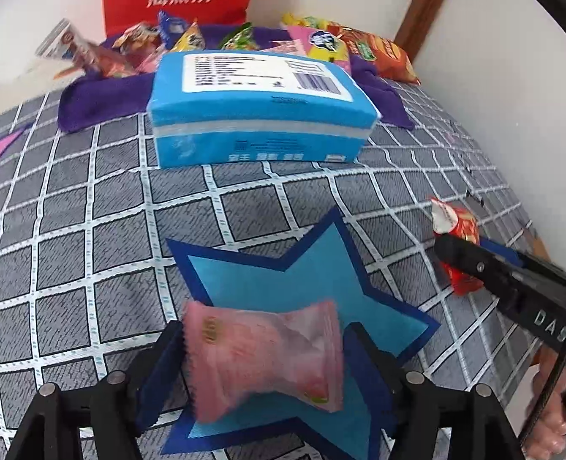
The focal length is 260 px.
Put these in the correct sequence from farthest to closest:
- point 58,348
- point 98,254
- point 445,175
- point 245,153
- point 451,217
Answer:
1. point 445,175
2. point 245,153
3. point 451,217
4. point 98,254
5. point 58,348

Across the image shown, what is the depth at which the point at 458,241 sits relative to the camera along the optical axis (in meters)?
0.132

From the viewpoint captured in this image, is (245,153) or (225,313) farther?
(245,153)

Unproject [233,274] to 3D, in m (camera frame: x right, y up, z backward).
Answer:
(-0.026, -0.023, -0.131)

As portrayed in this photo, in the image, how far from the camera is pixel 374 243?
6.51 inches

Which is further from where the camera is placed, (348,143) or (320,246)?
(348,143)

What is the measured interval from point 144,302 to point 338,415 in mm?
111

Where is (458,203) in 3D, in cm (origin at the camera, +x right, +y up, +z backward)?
(18.8, 3.3, -23.2)

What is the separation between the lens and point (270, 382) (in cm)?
9.3

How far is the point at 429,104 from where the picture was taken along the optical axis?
400mm

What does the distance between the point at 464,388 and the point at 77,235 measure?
0.909 ft

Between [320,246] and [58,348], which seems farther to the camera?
[320,246]

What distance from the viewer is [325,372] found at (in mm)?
98

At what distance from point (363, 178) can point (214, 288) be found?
0.466ft

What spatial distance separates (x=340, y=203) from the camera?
0.180 metres

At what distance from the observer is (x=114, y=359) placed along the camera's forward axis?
0.089 metres

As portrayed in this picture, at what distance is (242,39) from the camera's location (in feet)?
0.704

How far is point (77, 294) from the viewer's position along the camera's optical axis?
10.1cm

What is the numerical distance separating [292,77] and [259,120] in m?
0.043

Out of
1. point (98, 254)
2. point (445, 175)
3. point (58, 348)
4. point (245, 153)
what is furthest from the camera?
point (445, 175)

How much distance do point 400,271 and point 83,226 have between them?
203 millimetres

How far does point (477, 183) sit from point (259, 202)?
305 mm

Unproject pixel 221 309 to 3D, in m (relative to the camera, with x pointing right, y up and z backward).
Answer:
(-0.028, -0.036, -0.113)
